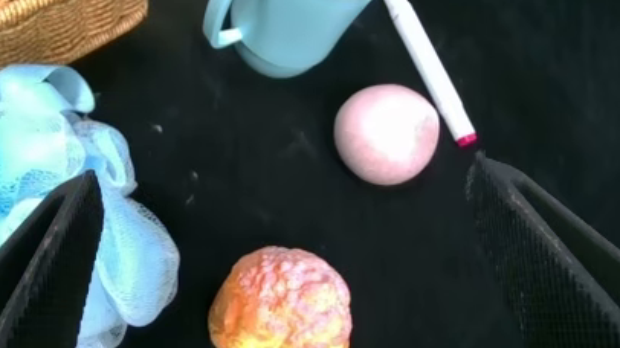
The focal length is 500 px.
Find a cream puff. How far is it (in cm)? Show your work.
Location: (280, 316)
Opposite edges: (211, 305), (351, 333)
Span in the image = sqrt((351 - 211)^2 + (333 - 305)^2) = 143 px
True span ≈ 7.3 cm
Depth = focal length * true span / span in the image = 500 * 7.3 / 143 = 25.5 cm
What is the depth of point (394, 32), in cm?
39.2
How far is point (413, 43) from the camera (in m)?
0.377
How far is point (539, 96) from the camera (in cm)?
42.1
